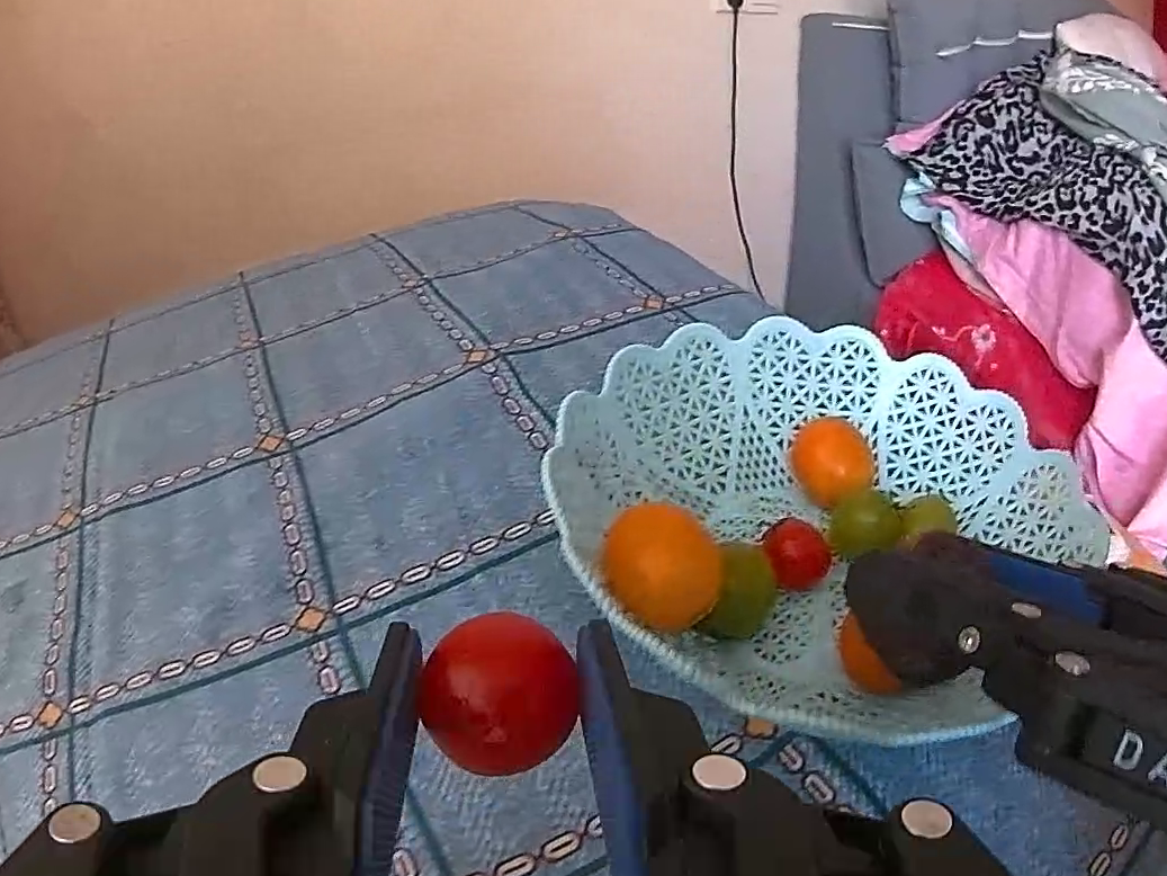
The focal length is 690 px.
Depth comparison of the red tomato and the light-blue lattice basket: the farther is the light-blue lattice basket.
The width across the red tomato works out to 1.1 in.
The blue checked cover appears at a camera distance of 13.1 in.
